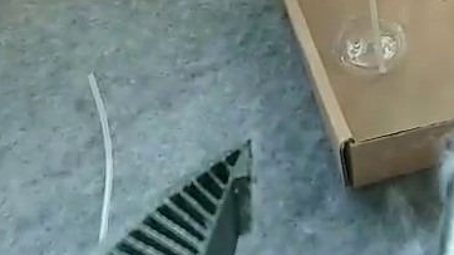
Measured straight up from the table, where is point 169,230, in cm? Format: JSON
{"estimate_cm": 13.4}
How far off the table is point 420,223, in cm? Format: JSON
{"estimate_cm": 0.0}
